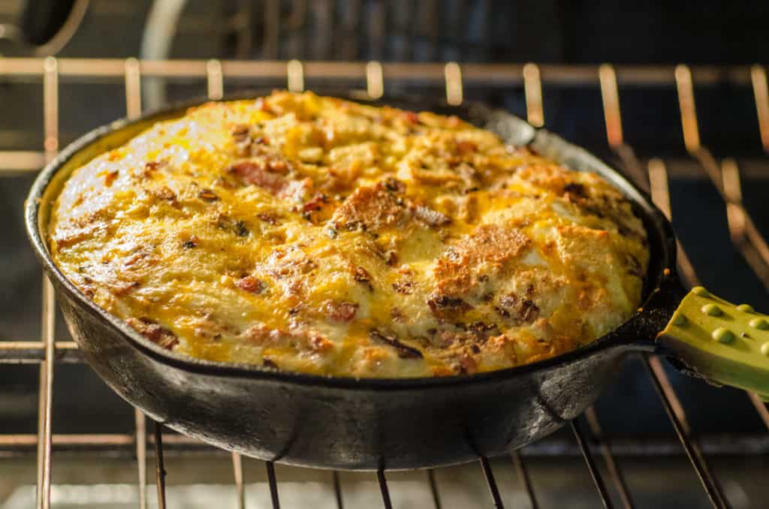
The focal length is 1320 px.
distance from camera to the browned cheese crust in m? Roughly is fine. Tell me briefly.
Close to 0.55 m.
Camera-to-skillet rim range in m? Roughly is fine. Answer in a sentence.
It's roughly 0.47 m from the lens.
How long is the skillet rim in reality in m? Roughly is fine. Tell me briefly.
0.25 m end to end.
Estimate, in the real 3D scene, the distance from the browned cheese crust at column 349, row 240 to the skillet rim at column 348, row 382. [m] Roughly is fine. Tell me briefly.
approx 0.10 m
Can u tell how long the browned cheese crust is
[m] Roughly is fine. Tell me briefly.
Around 0.25 m, longest side.
